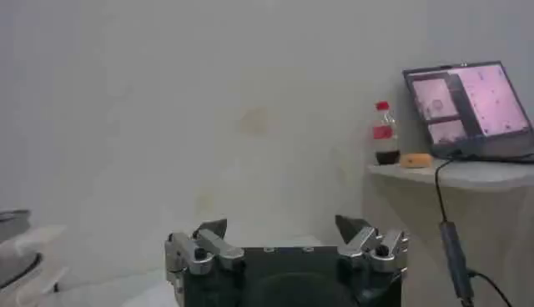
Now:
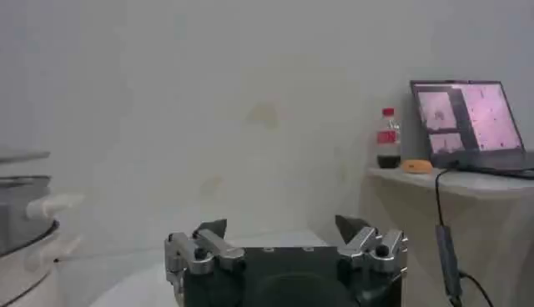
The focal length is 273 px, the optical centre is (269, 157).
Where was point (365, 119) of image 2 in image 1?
[359, 115]
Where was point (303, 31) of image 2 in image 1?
[285, 31]
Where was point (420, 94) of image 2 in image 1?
[414, 84]
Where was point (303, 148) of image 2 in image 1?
[297, 152]
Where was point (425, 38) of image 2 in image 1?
[414, 25]
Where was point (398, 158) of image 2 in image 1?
[397, 152]
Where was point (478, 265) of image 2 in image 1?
[495, 256]
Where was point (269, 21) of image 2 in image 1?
[249, 25]
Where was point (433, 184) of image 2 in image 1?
[433, 179]
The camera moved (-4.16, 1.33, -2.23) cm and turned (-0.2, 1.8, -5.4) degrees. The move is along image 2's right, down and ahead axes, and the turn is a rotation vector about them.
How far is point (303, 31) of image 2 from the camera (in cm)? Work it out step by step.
In image 1: (285, 31)
Lens distortion: small
Without the rotation = (285, 31) rotated by (0.2, -1.8, 5.4) degrees = (288, 32)
Parallax in x = 288 − 303 = -15 px
Pixels from centre = 288 − 269 = 19 px
Depth = (focal length × move right − pixels from centre × move ahead) / parallax = (273 × (-4.16) − 19 × (-2.23)) / (-15) = (-1135.68 − (-42.37)) / (-15) = -1093.31 / (-15) = 72.9 cm
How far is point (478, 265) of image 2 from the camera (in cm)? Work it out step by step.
In image 1: (495, 256)
Lens distortion: small
Without the rotation = (495, 256) rotated by (0.2, -1.8, 5.4) degrees = (471, 272)
Parallax in x = 471 − 478 = -7 px, too small to triangulate
Depth ≈ 93.1 cm
